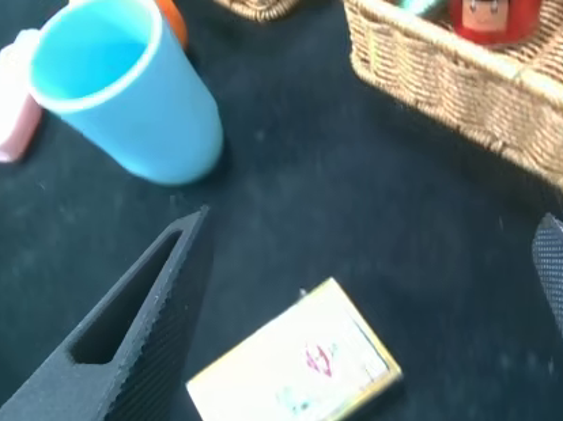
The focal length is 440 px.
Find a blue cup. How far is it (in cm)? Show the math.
Position in the image: (163, 120)
Edges: (74, 127), (186, 60)
Size in pixels = sqrt((186 - 74)^2 + (127 - 60)^2) = 131 px
Actual size: about 7.0 cm
Distance from the camera = focal length * actual size / size in pixels = 440 * 7.0 / 131 = 23.5 cm
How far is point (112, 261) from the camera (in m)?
0.29
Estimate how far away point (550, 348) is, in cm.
22.0
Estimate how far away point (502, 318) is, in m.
0.23
